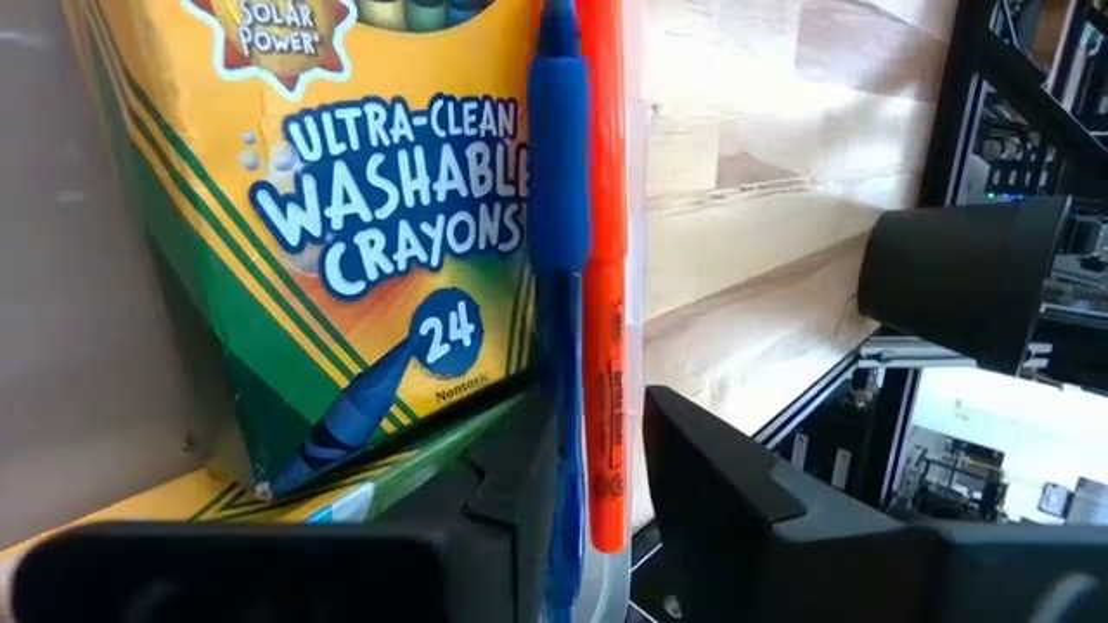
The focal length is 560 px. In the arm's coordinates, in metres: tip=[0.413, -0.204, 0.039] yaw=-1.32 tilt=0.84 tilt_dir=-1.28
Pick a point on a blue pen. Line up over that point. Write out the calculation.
Blue pen: pixel (558, 260)
Where the gripper would land: (582, 403)
Gap right in the image ≈ -0.004 m
Gap up in the image ≈ 0.030 m
Image right, in the arm's axes = (cos(yaw), sin(yaw)) = (cos(-1.32), sin(-1.32)) = (0.248, -0.969)
Image up, in the arm's axes = (-sin(yaw), cos(yaw)) = (0.969, 0.248)
Move = gap right × image right + gap up × image up = -0.004 × (0.248, -0.969) + 0.030 × (0.969, 0.248) = (0.028, 0.011) m
Goal = tip + move = (0.413, -0.204) + (0.028, 0.011) = (0.441, -0.193) m
Length of the move = √(0.028² + 0.011²) = 0.030 m
Lined up to begin with (within 0.02 m)? 0.030 ≥ 0.02, so no
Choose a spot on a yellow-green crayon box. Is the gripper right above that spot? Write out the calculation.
Yellow-green crayon box: pixel (347, 260)
Where the gripper would land: (582, 403)
Gap right in the image ≈ -0.038 m
Gap up in the image ≈ 0.033 m
Image right, in the arm's axes = (cos(yaw), sin(yaw)) = (cos(-1.32), sin(-1.32)) = (0.248, -0.969)
Image up, in the arm's axes = (-sin(yaw), cos(yaw)) = (0.969, 0.248)
Move = gap right × image right + gap up × image up = -0.038 × (0.248, -0.969) + 0.033 × (0.969, 0.248) = (0.023, 0.045) m
Goal = tip + move = (0.413, -0.204) + (0.023, 0.045) = (0.436, -0.159) m
Length of the move = √(0.023² + 0.045²) = 0.051 m
Lined up (within 0.02 m)? 0.051 ≥ 0.02, so no
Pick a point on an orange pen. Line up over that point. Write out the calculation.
Orange pen: pixel (603, 260)
Where the gripper would land: (582, 403)
Gap right in the image ≈ 0.006 m
Gap up in the image ≈ 0.028 m
Image right, in the arm's axes = (cos(yaw), sin(yaw)) = (cos(-1.32), sin(-1.32)) = (0.248, -0.969)
Image up, in the arm's axes = (-sin(yaw), cos(yaw)) = (0.969, 0.248)
Move = gap right × image right + gap up × image up = 0.006 × (0.248, -0.969) + 0.028 × (0.969, 0.248) = (0.029, 0.001) m
Goal = tip + move = (0.413, -0.204) + (0.029, 0.001) = (0.442, -0.203) m
Length of the move = √(0.029² + 0.001²) = 0.029 m
Lined up to begin with (within 0.02 m)? 0.029 ≥ 0.02, so no
